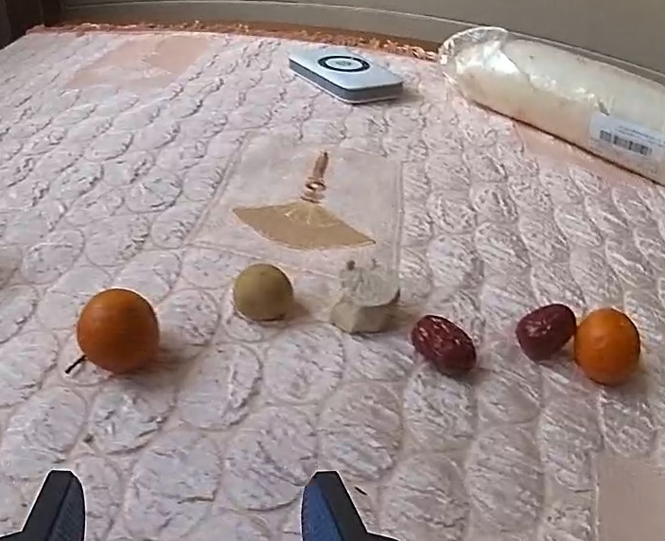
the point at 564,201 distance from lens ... 35.9 centimeters
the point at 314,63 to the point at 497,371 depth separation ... 22.5 centimeters
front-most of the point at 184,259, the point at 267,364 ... The point at 267,364
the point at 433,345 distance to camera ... 23.0 centimeters
